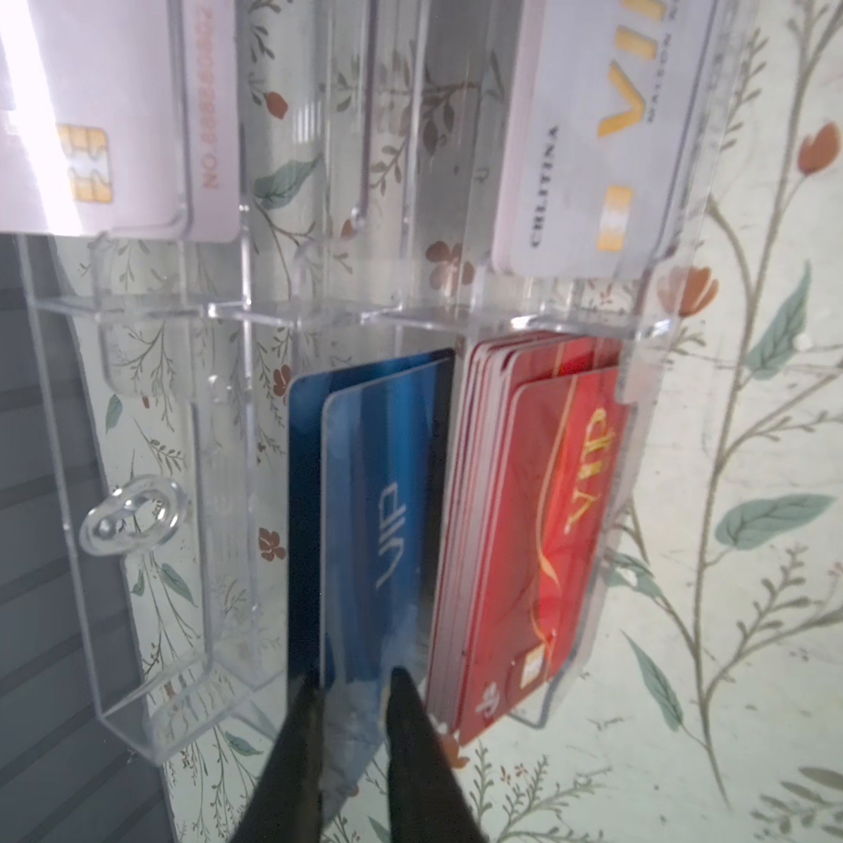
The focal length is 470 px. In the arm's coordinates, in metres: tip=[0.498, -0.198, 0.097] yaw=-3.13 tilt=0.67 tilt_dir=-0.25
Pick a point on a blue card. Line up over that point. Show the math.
Blue card: pixel (380, 513)
Going straight down, the gripper lands at: (370, 675)
Gap right in the image ≈ -0.005 m (measured in the arm's xy plane; from this camera angle, the point appears right of the landing spot)
Gap up in the image ≈ 0.029 m
Image right, in the arm's axes = (cos(yaw), sin(yaw)) = (cos(-3.13), sin(-3.13)) = (-1.000, -0.012)
Image up, in the arm's axes = (-sin(yaw), cos(yaw)) = (0.012, -1.000)
Move = gap right × image right + gap up × image up = -0.005 × (-1.000, -0.012) + 0.029 × (0.012, -1.000) = (0.005, -0.029) m
New position = tip + move = (0.498, -0.198) + (0.005, -0.029) = (0.503, -0.227) m
Length of the move = √(0.005² + (-0.029)²) = 0.029 m
Lined up before the move (within 0.02 m)? 0.029 ≥ 0.02, so no
